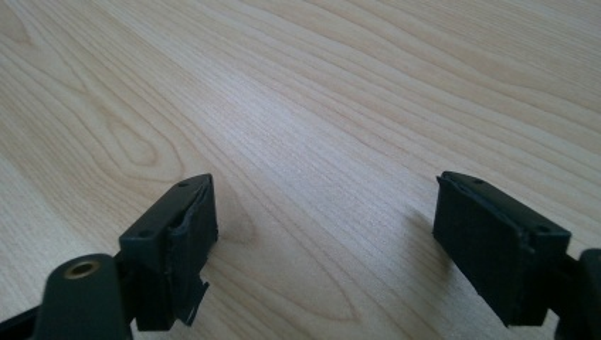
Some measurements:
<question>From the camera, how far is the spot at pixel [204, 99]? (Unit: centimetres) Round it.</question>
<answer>13 centimetres</answer>
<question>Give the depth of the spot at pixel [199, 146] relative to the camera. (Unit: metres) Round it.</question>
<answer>0.12 metres</answer>
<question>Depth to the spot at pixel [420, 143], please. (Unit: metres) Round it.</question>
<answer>0.12 metres</answer>
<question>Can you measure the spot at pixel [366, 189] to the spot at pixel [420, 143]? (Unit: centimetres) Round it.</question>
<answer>3 centimetres</answer>
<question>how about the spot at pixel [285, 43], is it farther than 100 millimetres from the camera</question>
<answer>yes</answer>
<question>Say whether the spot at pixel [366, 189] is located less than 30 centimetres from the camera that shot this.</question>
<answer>yes</answer>
